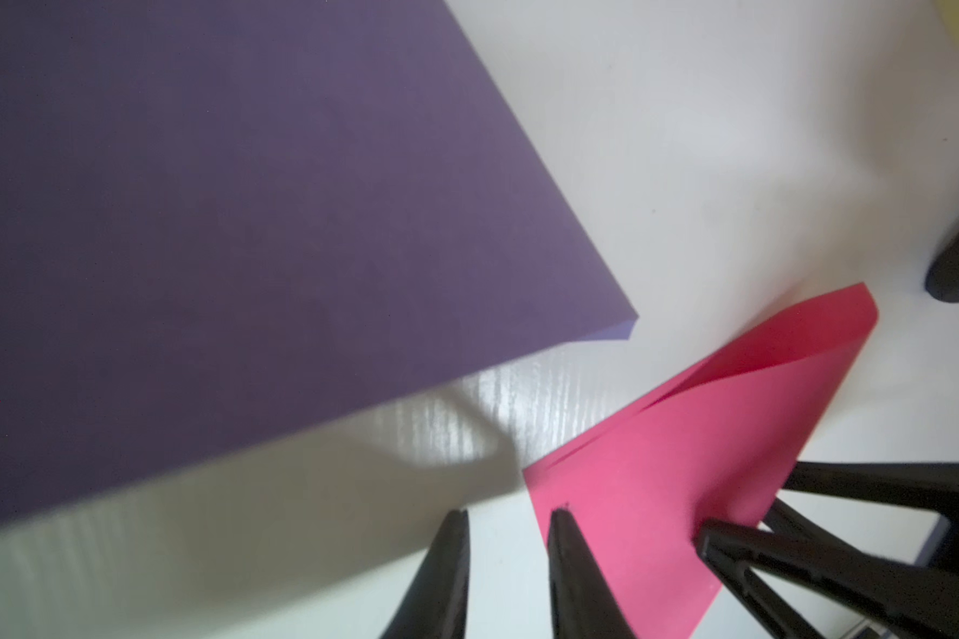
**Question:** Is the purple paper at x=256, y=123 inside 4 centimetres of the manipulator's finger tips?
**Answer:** no

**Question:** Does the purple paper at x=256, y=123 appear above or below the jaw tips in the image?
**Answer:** above

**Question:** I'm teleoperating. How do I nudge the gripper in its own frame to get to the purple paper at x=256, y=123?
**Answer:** left 4.2 centimetres, then up 8.9 centimetres, then forward 0.6 centimetres

